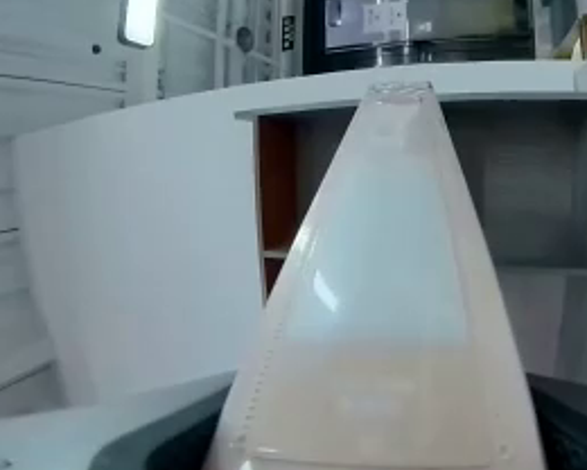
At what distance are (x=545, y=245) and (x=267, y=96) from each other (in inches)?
24.74

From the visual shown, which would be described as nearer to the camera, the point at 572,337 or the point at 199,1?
the point at 572,337

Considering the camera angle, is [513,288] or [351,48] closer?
[513,288]

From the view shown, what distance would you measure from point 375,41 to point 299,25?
0.885m

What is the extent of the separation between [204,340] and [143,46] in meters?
1.486

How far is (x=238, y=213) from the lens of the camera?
0.805m

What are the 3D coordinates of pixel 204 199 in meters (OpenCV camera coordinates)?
(-0.219, -0.083, 0.851)

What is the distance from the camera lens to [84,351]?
4.479 ft

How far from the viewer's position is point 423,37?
2697mm

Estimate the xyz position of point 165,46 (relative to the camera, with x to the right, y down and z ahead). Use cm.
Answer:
(-90.2, -121.9, 212.4)

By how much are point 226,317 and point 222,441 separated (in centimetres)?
83.2

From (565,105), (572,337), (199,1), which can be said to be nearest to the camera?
(565,105)

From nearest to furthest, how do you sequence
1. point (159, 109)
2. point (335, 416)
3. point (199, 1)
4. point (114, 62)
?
point (335, 416) → point (159, 109) → point (114, 62) → point (199, 1)

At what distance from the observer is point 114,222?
3.493ft

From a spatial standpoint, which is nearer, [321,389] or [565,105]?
[321,389]

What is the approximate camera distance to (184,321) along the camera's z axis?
0.977m

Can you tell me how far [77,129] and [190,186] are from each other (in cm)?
60.1

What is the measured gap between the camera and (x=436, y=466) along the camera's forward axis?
0.068 metres

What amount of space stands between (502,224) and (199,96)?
0.738 metres

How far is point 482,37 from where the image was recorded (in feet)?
7.902

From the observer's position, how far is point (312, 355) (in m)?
0.100

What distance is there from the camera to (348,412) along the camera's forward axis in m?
0.084

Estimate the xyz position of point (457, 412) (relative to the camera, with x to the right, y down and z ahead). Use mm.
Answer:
(40, 47, 76)
